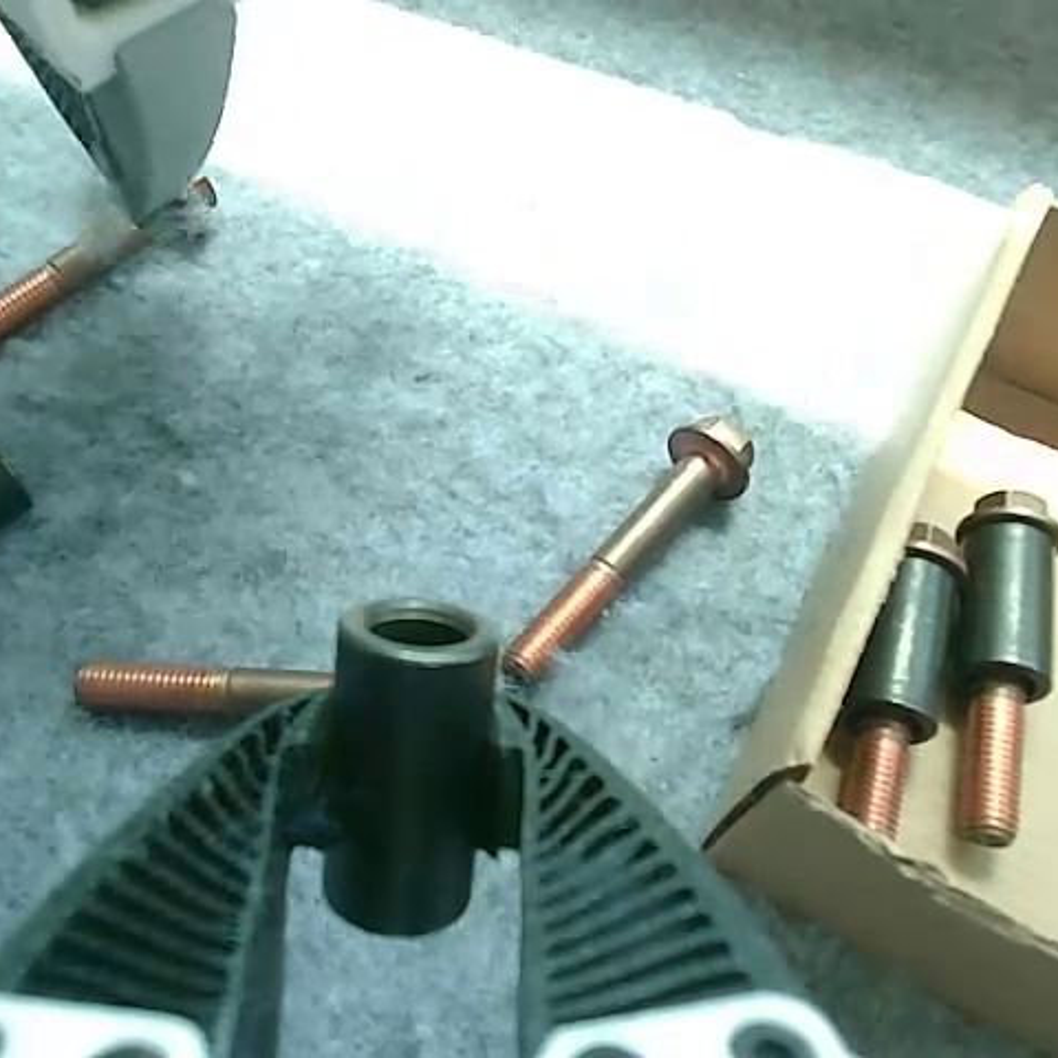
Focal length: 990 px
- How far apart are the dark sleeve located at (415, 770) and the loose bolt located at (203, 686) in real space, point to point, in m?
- roughly 0.088 m
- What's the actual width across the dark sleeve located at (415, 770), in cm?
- Maybe 2.1 cm.
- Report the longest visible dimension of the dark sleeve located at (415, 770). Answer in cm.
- Best guess, 3.9 cm.
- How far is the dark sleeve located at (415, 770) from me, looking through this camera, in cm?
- Looks like 11.2 cm.
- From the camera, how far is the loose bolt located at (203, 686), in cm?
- Close to 18.9 cm.
